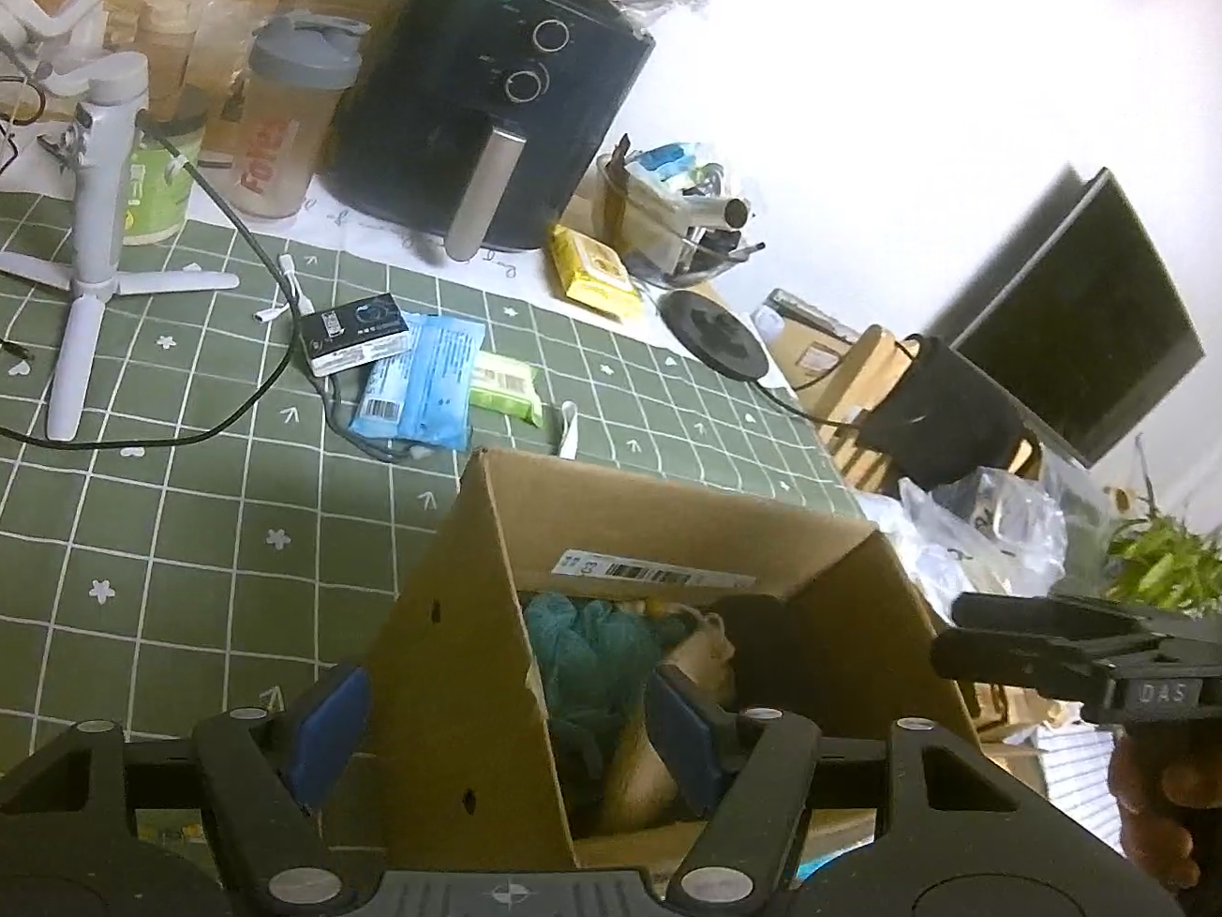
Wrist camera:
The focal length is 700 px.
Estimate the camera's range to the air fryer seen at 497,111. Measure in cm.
~54.7 centimeters.
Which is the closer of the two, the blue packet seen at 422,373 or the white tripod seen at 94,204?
The white tripod.
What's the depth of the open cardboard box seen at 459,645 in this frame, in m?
~0.250 meters.
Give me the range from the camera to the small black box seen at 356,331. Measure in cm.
~46.4 centimeters.
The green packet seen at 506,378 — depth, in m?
~0.539 meters.
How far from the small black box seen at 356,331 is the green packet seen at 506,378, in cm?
~13.0 centimeters.
